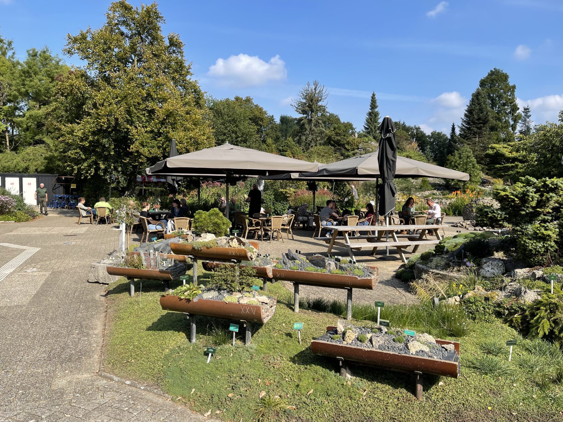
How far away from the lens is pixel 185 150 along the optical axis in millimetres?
19781

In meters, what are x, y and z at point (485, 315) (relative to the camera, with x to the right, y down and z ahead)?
(2.36, 1.21, 4.87)

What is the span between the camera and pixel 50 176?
26.3 m

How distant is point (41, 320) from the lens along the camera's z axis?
5543 mm

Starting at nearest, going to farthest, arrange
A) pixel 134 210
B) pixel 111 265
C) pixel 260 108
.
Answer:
pixel 111 265 → pixel 134 210 → pixel 260 108

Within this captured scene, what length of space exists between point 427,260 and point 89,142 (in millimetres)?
16139

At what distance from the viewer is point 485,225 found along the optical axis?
6.50 meters

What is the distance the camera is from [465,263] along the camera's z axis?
21.7ft

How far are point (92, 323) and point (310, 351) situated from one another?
3078 mm

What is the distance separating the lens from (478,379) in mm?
3580

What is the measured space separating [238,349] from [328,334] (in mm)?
933

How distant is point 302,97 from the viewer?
156 feet

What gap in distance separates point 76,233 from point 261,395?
1194 cm

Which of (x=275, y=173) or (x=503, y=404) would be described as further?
(x=275, y=173)

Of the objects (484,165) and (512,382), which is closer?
(512,382)

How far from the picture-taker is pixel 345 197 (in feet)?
59.2

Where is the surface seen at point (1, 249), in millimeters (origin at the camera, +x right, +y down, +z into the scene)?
(-7066, 966, 10648)

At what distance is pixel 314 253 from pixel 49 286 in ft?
17.0

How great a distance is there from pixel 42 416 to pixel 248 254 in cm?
249

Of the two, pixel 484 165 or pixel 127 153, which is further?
pixel 484 165

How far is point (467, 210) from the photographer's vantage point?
54.3ft

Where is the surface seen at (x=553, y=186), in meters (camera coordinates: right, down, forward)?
(3.78, -0.35, 5.88)

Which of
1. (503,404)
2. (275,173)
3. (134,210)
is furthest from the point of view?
(134,210)
